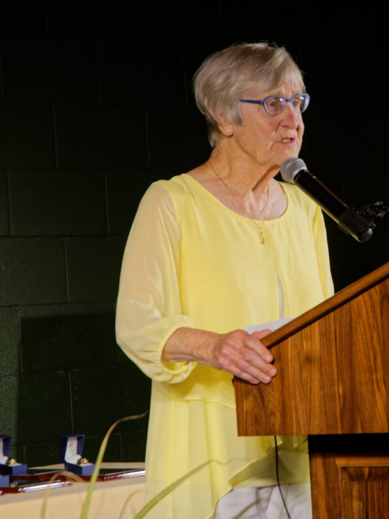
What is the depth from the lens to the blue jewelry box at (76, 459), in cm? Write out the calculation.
Opposite edges: (68, 434), (81, 475)
Actual size across the view ≈ 9.7 cm
Apparent size = √((81 - 68)² + (475 - 434)²) = 43 px
Focal length ≈ 2240 px
Depth = focal length × actual size / apparent size = 2240 × 9.7 / 43 = 505.3 cm
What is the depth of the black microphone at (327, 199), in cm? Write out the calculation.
Opposite edges: (283, 162), (371, 236)
Actual size across the view ≈ 21.7 cm
Apparent size = √((371 - 283)² + (236 - 162)²) = 115 px
Depth = focal length × actual size / apparent size = 2240 × 21.7 / 115 = 422.7 cm
